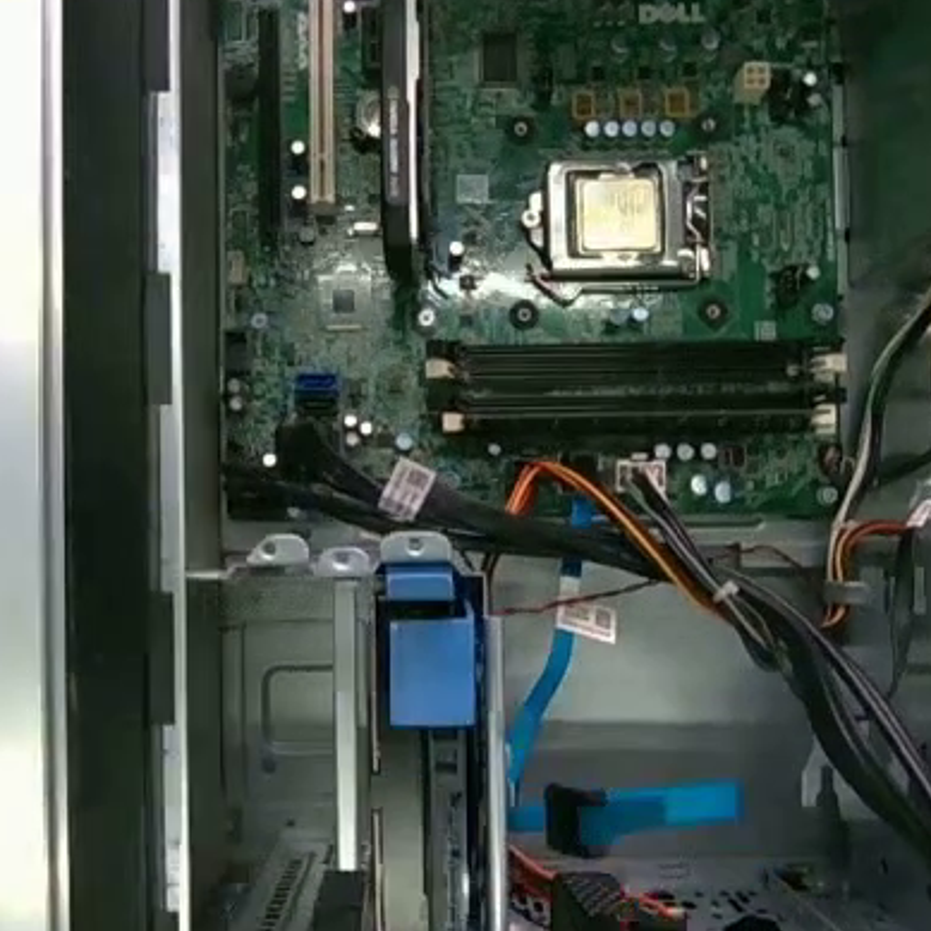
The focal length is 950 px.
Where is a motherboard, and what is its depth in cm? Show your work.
Location: (534, 202)
Opposite edges: (226, 241), (841, 241)
Apparent size = 841 - 226 = 615 px
Real size ≈ 24.7 cm
Distance = focal length * real size / apparent size = 950 * 24.7 / 615 = 38.2 cm
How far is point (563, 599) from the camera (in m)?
0.334
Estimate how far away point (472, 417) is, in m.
0.365
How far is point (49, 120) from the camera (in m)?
0.406
